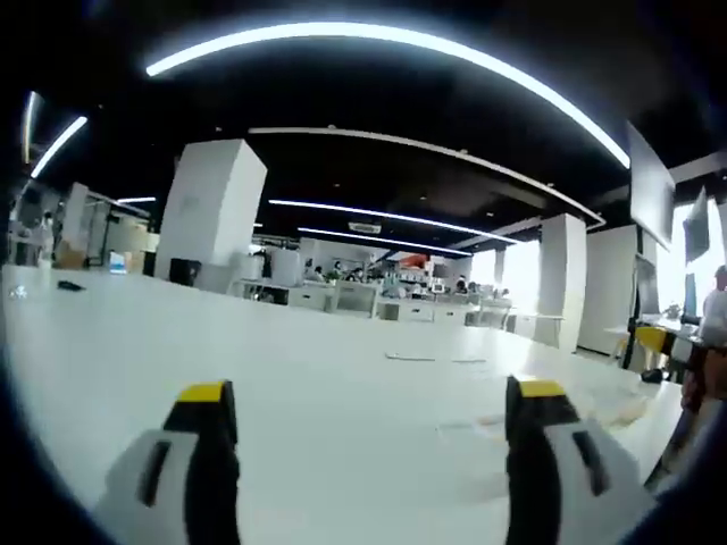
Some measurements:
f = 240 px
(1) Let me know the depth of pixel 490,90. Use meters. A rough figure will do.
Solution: 1.67 m
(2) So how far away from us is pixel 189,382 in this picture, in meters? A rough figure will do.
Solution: 0.25 m
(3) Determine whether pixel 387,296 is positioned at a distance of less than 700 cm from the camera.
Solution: yes
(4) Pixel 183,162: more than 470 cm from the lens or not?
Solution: no
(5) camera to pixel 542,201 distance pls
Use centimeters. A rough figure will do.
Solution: 348 cm
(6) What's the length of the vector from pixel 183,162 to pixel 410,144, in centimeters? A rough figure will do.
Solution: 339 cm
